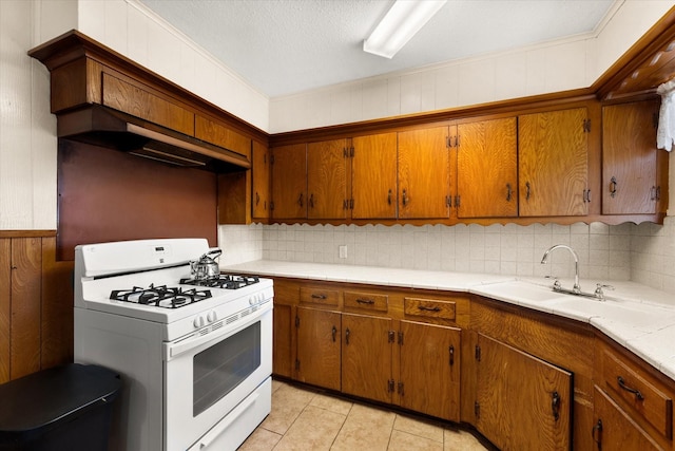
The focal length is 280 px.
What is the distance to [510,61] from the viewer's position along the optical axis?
229 centimetres

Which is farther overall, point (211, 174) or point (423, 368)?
point (211, 174)

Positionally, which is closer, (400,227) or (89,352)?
(89,352)

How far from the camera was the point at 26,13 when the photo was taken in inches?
58.7

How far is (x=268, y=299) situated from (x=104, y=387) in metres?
0.91

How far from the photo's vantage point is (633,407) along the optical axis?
3.33ft

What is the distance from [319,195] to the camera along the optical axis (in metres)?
2.67

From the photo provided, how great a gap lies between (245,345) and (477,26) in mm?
2664

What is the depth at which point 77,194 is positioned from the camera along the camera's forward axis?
1.64 meters

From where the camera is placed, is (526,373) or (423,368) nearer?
(526,373)

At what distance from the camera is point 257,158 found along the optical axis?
108 inches

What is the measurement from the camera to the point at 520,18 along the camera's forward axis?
1.93 metres

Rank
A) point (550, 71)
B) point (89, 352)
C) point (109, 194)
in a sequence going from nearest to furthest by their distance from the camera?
point (89, 352), point (109, 194), point (550, 71)

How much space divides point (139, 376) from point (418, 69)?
2.92 m

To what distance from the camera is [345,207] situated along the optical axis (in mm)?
2584

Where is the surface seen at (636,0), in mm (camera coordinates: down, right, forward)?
(-1310, 1744, 1657)

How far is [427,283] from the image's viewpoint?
1.97 meters

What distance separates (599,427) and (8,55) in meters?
3.25

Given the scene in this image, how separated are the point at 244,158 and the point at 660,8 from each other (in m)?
2.67

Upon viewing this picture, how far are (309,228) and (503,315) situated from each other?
191 cm

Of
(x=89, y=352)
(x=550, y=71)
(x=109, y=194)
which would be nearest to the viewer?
(x=89, y=352)

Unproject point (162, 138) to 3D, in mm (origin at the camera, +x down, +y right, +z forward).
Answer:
(-481, -970, 1579)

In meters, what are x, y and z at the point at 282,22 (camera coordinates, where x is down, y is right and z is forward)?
(-1.41, -0.39, 1.98)
